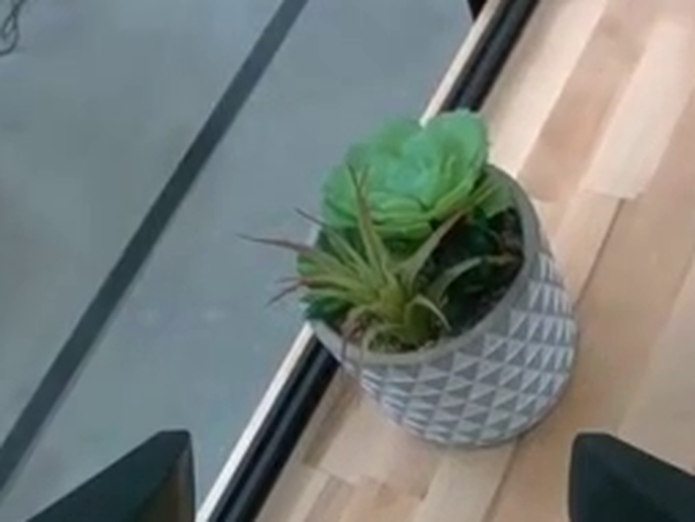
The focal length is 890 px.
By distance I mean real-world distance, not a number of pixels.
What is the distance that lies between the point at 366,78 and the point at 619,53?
4.566 ft

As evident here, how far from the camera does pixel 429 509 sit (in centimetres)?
52.5

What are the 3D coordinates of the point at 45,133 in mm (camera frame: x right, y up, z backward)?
(-813, 341, -2369)

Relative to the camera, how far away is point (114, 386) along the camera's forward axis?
1.806 m

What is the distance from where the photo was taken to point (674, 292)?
0.542m

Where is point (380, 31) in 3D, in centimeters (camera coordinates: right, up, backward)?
(7.2, 52.5, -209.0)

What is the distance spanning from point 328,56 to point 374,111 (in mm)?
248

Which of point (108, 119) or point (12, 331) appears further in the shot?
point (108, 119)

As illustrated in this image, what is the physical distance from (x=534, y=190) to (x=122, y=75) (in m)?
1.956

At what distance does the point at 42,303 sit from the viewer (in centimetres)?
202.3

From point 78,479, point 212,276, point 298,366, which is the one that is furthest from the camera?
point 212,276

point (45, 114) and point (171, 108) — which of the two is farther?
point (45, 114)

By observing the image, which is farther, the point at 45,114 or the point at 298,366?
the point at 45,114

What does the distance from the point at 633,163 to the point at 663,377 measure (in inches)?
6.19

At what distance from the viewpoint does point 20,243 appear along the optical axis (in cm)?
216.9

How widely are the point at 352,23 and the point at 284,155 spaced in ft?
1.284

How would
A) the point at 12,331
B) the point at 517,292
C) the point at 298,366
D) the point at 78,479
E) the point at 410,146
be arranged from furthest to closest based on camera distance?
the point at 12,331 → the point at 78,479 → the point at 298,366 → the point at 410,146 → the point at 517,292

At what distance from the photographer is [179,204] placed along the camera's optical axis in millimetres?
2020

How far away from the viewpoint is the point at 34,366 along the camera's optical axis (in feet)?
6.318

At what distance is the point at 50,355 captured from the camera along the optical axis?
1.923 m

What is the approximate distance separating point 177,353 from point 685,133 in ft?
4.405

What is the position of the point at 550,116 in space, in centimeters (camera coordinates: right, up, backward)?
(14.4, 10.2, -64.9)

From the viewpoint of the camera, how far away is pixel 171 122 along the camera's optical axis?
86.37 inches
